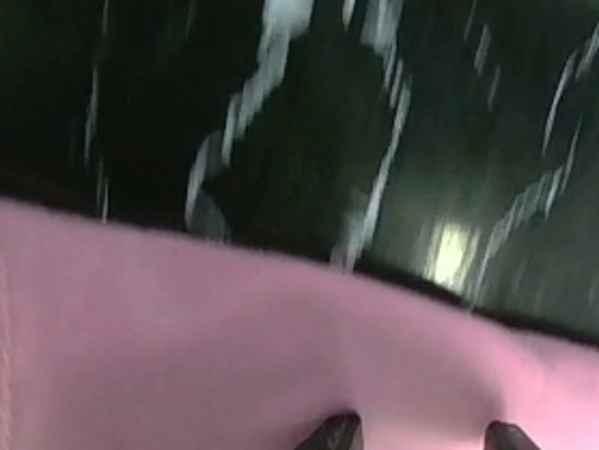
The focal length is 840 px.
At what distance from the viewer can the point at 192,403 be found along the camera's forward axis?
0.132m

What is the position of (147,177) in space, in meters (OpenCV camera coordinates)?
(-0.022, -0.007, 0.128)

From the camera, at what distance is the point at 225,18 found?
0.125 m

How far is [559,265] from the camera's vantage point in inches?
6.09

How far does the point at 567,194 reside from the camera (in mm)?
151

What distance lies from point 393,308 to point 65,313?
0.169ft

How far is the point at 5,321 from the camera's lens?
121 mm

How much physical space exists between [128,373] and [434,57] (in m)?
0.068

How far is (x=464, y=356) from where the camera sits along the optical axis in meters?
0.144

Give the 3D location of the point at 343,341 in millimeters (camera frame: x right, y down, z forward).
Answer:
(7, 19, 138)

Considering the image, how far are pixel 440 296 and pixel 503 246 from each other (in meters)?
0.015

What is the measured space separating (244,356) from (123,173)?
33 millimetres

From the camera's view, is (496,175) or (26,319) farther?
(496,175)

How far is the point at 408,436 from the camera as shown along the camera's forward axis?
14.5 centimetres

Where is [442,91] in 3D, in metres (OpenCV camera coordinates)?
(0.023, -0.022, 0.138)

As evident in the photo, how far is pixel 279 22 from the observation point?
0.128 m

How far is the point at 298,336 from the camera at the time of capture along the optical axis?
13.5 cm

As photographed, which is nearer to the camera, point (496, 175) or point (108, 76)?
point (108, 76)

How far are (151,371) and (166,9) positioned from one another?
2.04 inches

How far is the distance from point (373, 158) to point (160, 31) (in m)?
0.037
